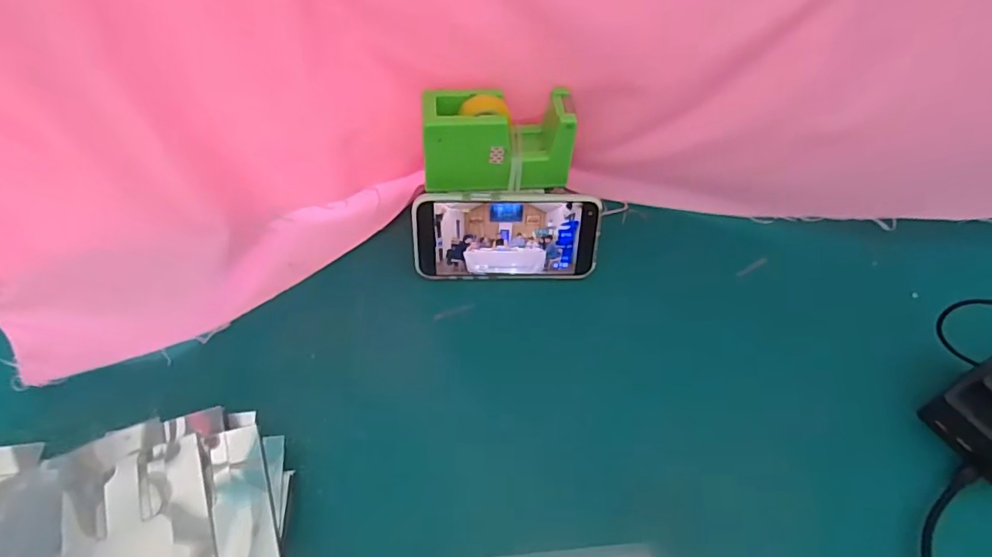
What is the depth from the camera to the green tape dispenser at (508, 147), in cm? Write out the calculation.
Edge pixels: (422, 141), (575, 138)
Real span across the view: about 13.2 cm
Span in the image = sqrt((575 - 422)^2 + (141 - 138)^2) = 153 px
Focal length: about 540 px
Distance = focal length * real span / span in the image = 540 * 13.2 / 153 = 46.6 cm
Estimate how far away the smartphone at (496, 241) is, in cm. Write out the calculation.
Edge pixels: (412, 235), (599, 235)
Real span across the view: about 16.4 cm
Span in the image = 599 - 412 = 187 px
Distance = focal length * real span / span in the image = 540 * 16.4 / 187 = 47.4 cm
